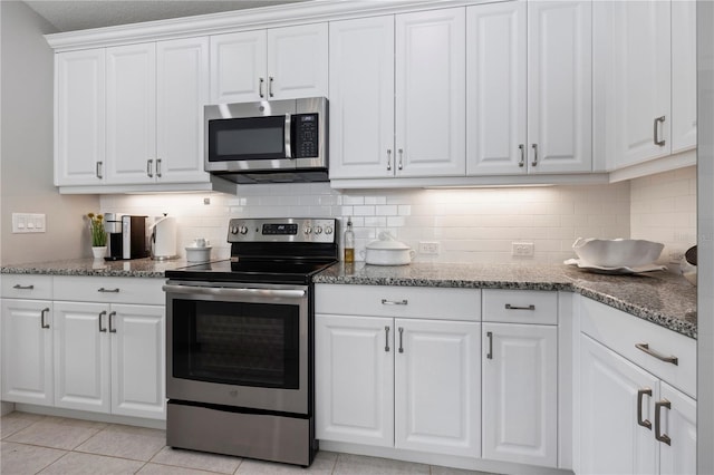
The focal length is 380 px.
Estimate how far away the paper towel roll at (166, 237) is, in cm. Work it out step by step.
Opposite edges: (165, 214), (165, 259)
Real span ≈ 31.0 cm
Span in the image = 259 − 214 = 45 px
Distance = focal length × real span / span in the image = 380 × 31.0 / 45 = 261.8 cm
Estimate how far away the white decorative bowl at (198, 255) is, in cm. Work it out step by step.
Opposite edges: (185, 254), (210, 254)
Real span ≈ 15.3 cm
Span in the image = 210 − 185 = 25 px
Distance = focal length × real span / span in the image = 380 × 15.3 / 25 = 232.6 cm
